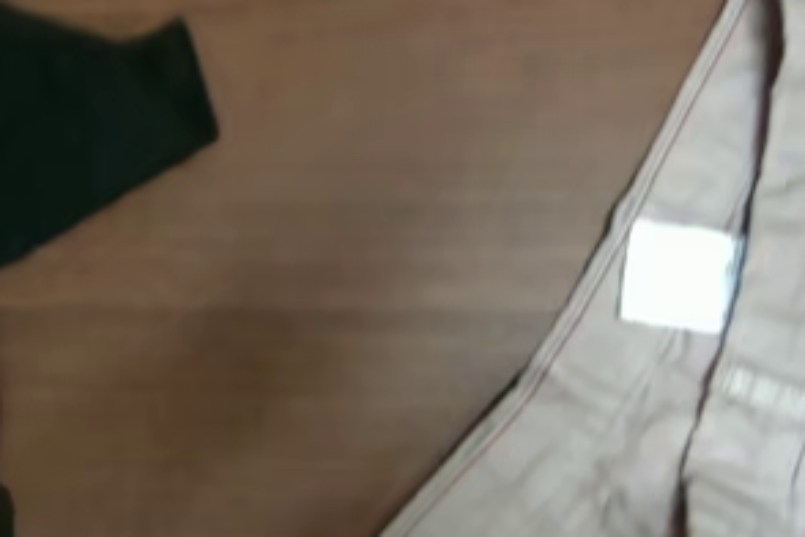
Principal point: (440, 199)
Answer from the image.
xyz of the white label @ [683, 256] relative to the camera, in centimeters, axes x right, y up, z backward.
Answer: (9.6, -2.2, -35.1)
